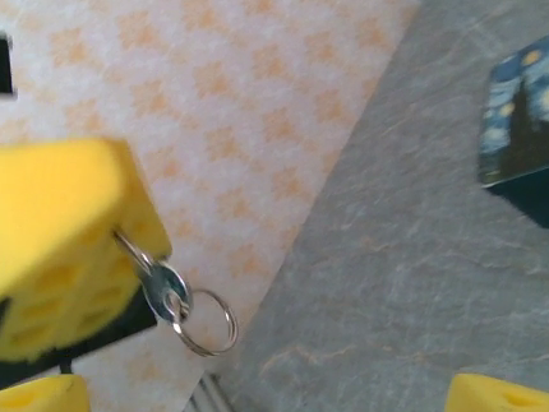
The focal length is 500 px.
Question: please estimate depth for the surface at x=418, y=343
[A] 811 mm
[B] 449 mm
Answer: B

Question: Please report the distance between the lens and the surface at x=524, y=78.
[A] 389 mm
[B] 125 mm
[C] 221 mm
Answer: A

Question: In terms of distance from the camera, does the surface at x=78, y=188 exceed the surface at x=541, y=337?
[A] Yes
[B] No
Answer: B

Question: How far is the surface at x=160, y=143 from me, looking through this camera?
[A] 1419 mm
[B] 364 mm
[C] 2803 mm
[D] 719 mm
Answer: D

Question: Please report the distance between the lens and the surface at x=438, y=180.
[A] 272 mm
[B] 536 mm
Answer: B

